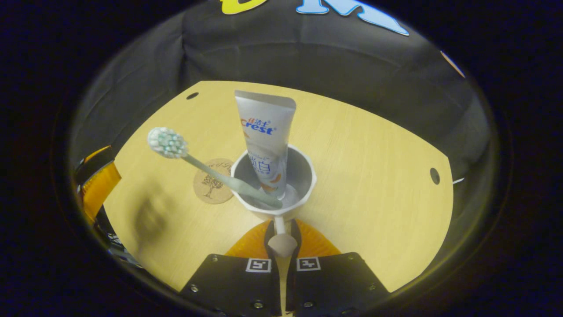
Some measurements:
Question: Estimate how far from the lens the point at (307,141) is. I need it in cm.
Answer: 29.0 centimetres.

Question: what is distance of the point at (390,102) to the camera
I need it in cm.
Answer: 32.5 centimetres.

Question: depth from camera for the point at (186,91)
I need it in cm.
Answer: 51.0 centimetres.

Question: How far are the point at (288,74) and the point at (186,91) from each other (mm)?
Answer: 519 millimetres.

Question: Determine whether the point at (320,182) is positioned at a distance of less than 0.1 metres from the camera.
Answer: No.

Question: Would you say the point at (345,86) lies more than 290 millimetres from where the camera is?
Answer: Yes.

